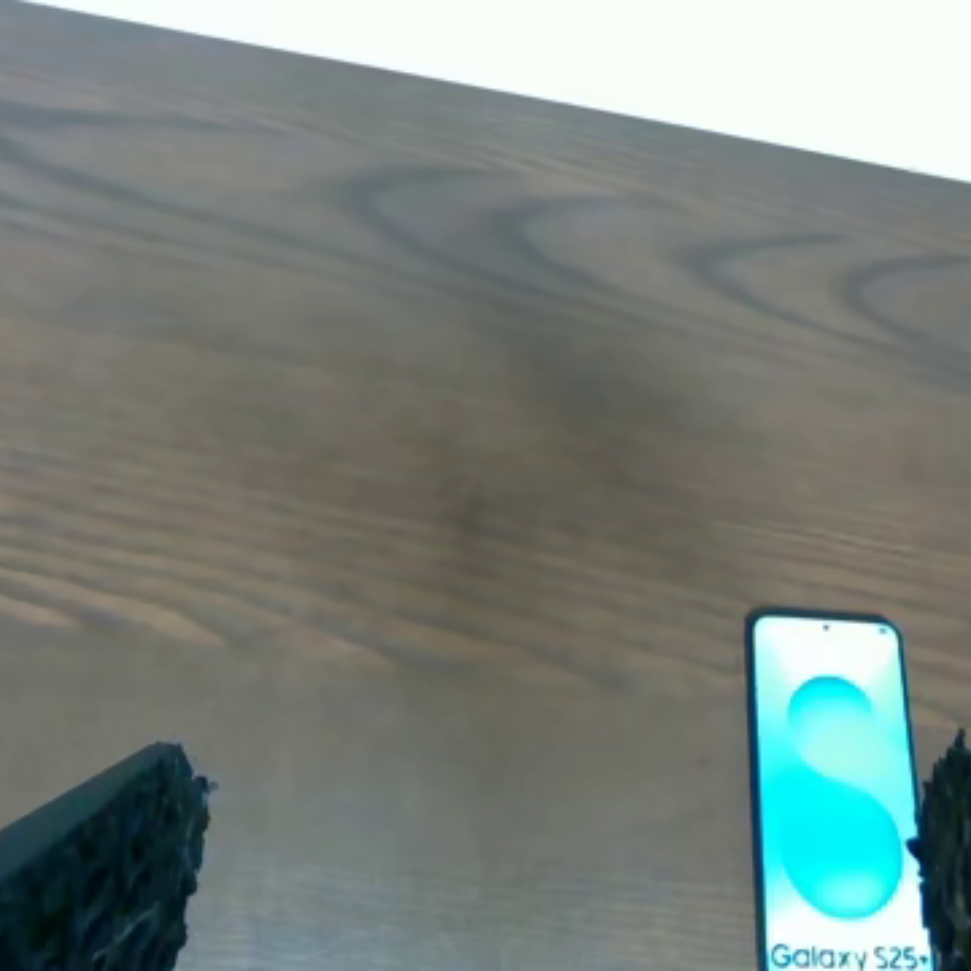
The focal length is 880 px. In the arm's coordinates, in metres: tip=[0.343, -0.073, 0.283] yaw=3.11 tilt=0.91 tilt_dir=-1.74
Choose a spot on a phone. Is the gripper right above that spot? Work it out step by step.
Phone: at (829, 710)
Going straight down, the gripper lands at: (435, 869)
Gap right in the image ≈ 0.173 m
Gap up in the image ≈ 0.069 m
Image right, in the arm's axes = (cos(yaw), sin(yaw)) = (cos(3.11), sin(3.11)) = (-1.000, 0.032)
Image up, in the arm's axes = (-sin(yaw), cos(yaw)) = (-0.032, -1.000)
Move = gap right · image right + gap up · image up = 0.173 · (-1.000, 0.032) + 0.069 · (-0.032, -1.000) = (-0.175, -0.063) m
New position = tip + move = (0.343, -0.073) + (-0.175, -0.063) = (0.168, -0.136) m
Distance to move = √((-0.175)² + (-0.063)²) = 0.186 m
Lined up (within 0.02 m)? 0.186 ≥ 0.02, so no
